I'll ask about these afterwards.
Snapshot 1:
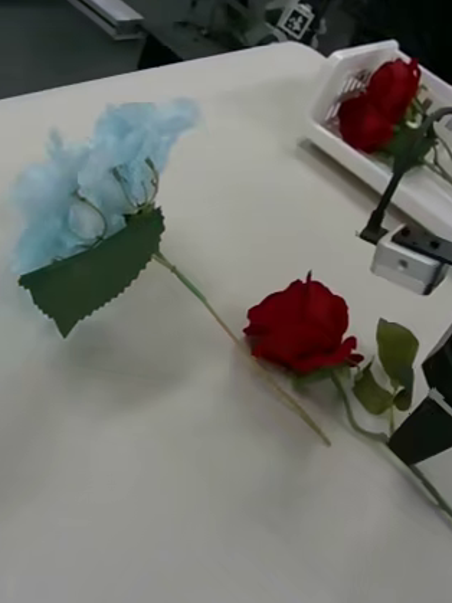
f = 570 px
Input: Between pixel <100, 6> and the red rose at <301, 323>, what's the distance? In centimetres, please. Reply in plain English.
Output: Roughly 247.1 cm.
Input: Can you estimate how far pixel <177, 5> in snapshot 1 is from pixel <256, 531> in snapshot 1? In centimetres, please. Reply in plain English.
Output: 321.5 cm
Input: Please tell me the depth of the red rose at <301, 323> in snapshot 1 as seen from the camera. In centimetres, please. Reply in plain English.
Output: 41.5 cm, roughly.
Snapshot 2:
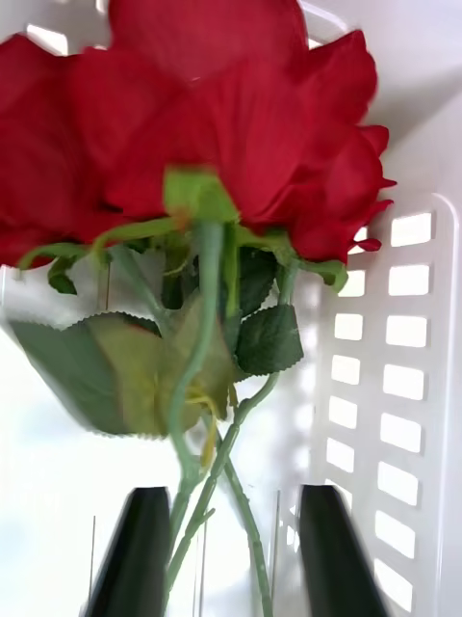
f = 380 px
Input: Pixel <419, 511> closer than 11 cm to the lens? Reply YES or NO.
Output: NO.
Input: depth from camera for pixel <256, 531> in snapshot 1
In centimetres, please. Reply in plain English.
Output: 35.5 cm or so.
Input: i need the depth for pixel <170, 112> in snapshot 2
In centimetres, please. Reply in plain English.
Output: Somewhere near 9.8 cm.
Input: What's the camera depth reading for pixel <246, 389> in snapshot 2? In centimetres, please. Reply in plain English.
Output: Roughly 22.7 cm from the viewpoint.
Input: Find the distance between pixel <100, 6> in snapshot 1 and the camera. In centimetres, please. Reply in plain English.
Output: Maybe 241.5 cm.
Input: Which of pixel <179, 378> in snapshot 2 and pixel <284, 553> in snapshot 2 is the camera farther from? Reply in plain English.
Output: The more distant is pixel <284, 553> in snapshot 2.
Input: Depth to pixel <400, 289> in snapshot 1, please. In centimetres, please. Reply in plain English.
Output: Pixel <400, 289> in snapshot 1 sits about 61.3 cm away.
